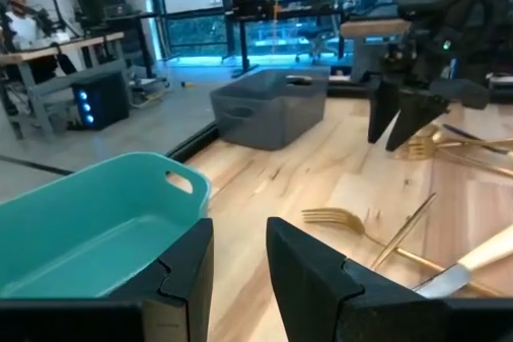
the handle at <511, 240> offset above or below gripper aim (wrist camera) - down by 8.7 centimeters
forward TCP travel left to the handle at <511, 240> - 14.0 centimeters
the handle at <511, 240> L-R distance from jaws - right by 24.1 centimeters
